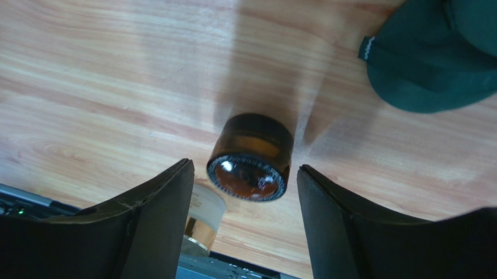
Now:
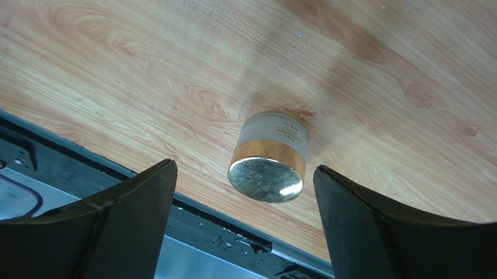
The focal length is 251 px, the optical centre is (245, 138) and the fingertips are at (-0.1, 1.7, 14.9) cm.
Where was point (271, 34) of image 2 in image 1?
[136, 138]
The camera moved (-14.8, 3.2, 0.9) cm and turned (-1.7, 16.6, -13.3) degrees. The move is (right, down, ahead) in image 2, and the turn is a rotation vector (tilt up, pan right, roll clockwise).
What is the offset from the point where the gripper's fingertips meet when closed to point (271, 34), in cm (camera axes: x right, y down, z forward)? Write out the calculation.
In image 1: (136, 138)
Lens distortion: small
With the camera's turn undone = (136, 138) rotated by (1.7, -16.6, 13.3) degrees = (39, 90)
Shift in x = 39 − 271 = -232 px
Pixels from centre = 39 − 245 = -206 px
Depth = (focal length × move right − pixels from centre × move ahead) ÷ shift = (251 × (-14.8) − (-206) × 0.9) ÷ (-232) = (-3714.8 − (-185.4)) ÷ (-232) = -3529.4 ÷ (-232) = 15.2 cm
Right of the camera = (x − centre x) × depth ÷ focal length = (271 − 245) × 15.2 ÷ 251 = 1.6 cm
Down from the camera = (y − centre y) × depth ÷ focal length = (34 − 138) × 15.2 ÷ 251 = -6.3 cm
Offset = (right, down, depth) − fingertips = (1.6, -6.3, 15.2) − (-0.1, 1.7, 14.9) = (1.7, -8.0, 0.3) cm
Is that point where the fingertips would close? no
